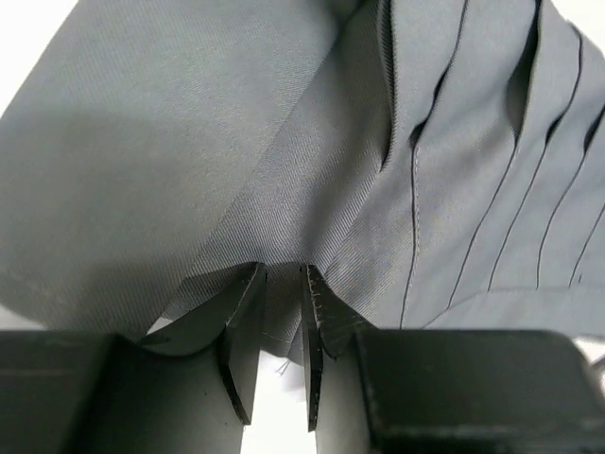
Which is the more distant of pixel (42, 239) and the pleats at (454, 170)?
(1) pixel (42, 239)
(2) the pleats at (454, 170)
2
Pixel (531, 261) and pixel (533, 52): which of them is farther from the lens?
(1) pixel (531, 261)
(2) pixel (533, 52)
1
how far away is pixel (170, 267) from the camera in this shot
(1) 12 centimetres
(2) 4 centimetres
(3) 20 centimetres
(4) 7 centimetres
1
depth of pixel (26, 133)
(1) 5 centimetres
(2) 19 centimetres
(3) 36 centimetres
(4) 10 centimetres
4
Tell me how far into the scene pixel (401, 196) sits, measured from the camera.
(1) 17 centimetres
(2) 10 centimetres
1
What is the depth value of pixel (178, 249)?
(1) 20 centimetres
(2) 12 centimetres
2
